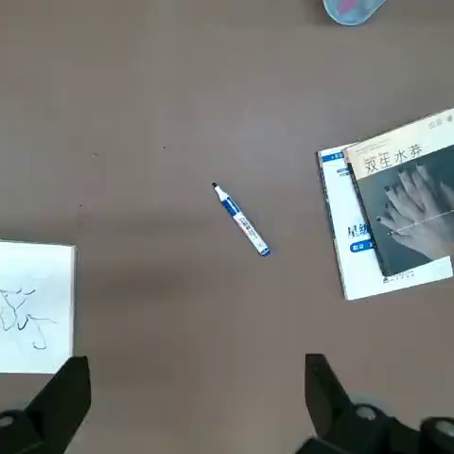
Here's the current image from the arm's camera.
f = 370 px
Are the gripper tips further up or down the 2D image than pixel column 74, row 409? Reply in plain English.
The gripper tips are further up in the 2D image.
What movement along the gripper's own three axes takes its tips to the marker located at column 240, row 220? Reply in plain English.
The fingertips need to go 3.7 centimetres right, 2.0 centimetres up and 40.4 centimetres forward.
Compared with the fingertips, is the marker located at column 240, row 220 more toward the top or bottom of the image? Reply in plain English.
The marker located at column 240, row 220 is nearer the top of the image than the fingertips.
